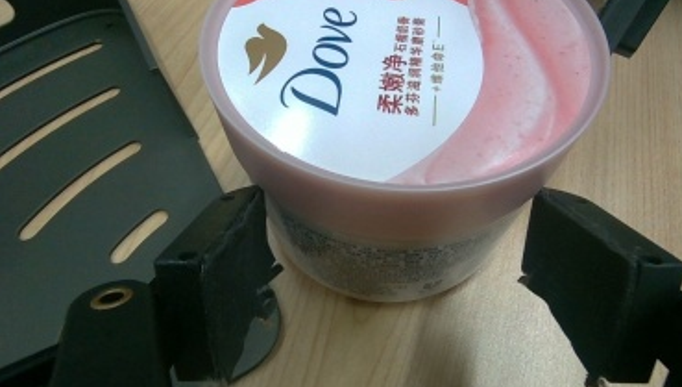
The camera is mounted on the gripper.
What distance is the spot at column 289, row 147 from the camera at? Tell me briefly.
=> It's 0.080m away.
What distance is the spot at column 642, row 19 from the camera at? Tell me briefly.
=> It's 0.104m away.
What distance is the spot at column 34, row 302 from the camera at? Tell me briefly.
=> It's 0.137m away.
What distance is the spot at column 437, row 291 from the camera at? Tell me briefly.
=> It's 0.119m away.
